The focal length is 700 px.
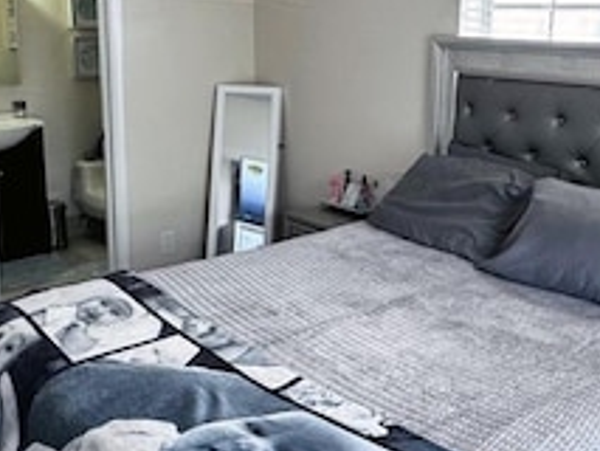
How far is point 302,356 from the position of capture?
5.51 feet

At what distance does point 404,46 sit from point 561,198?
119cm

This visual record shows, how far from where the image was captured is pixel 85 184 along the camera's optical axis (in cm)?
453

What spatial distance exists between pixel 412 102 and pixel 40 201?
2.40 meters

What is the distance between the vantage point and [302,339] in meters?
1.77

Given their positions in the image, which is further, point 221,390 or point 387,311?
point 387,311

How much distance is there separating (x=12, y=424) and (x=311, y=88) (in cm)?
239

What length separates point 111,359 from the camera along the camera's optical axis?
1601 mm

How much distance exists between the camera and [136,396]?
56.0 inches

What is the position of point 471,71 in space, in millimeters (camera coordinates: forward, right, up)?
(2764, 709, 629)

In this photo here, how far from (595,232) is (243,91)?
7.34ft

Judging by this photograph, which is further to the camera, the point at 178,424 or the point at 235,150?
the point at 235,150

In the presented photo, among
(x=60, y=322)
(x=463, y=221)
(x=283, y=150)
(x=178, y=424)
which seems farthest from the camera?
(x=283, y=150)

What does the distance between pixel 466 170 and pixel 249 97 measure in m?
1.56

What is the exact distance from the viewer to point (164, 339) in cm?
171

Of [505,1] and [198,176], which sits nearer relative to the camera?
[505,1]

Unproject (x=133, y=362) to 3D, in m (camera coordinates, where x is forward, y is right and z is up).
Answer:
(1.59, -0.35, -0.29)

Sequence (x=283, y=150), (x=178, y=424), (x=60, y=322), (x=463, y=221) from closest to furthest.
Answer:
(x=178, y=424)
(x=60, y=322)
(x=463, y=221)
(x=283, y=150)

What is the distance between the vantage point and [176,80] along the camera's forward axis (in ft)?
12.1

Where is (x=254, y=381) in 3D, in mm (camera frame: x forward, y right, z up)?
(1522, -86, -324)

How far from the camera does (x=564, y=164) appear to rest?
2.49 m

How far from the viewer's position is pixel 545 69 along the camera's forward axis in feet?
8.27

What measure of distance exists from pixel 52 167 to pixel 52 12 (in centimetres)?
97
